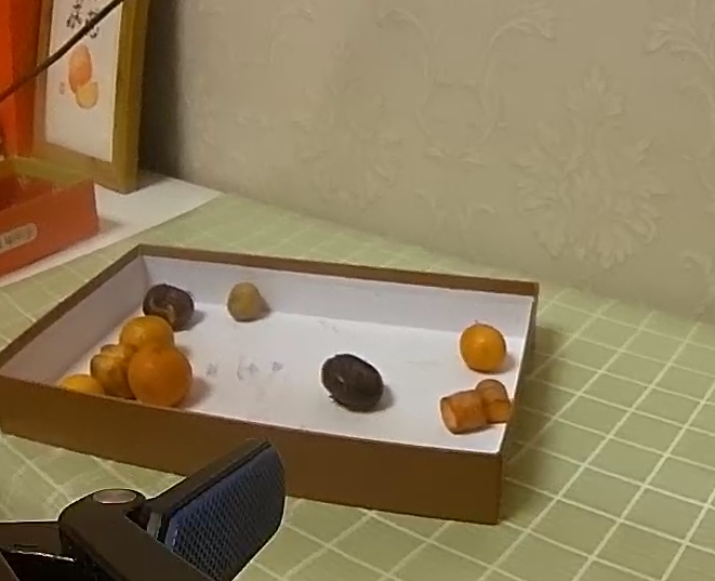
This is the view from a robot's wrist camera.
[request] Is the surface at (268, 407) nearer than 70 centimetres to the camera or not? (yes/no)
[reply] Yes
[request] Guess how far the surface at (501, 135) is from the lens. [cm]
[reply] 69.1 centimetres
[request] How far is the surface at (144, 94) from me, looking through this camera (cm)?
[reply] 100.6 centimetres
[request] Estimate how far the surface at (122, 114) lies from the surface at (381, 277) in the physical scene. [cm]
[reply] 46.9 centimetres
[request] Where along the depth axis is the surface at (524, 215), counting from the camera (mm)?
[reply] 702 millimetres
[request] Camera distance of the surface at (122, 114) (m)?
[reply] 0.915 metres
